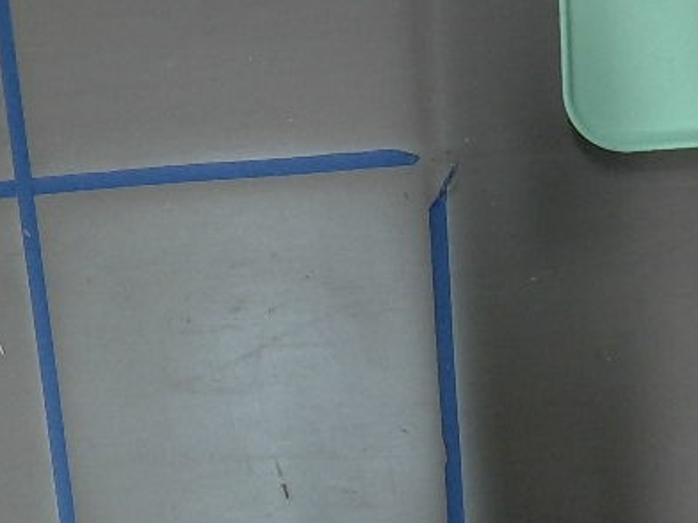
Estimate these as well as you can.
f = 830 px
Checking: how far is point (385,239) from my camera right now? Write numbers in words.
Forty-eight centimetres
In three-dimensional space, how far apart are point (50,15) and point (41,143)? Write numbers in words.
Seven centimetres
how far point (519,91) from point (100,219)
Write numbers in words.
Twenty-five centimetres
Tell me how far it is between point (27,123) and point (171,219). Write numbers in words.
Ten centimetres
depth from camera for point (41,143)
Write numbers in words.
Fifty centimetres
Point (519,91) — depth? Write numbers in words.
Forty-six centimetres
Find the distance between point (27,123) and the camera. Write numbers in words.
Fifty centimetres
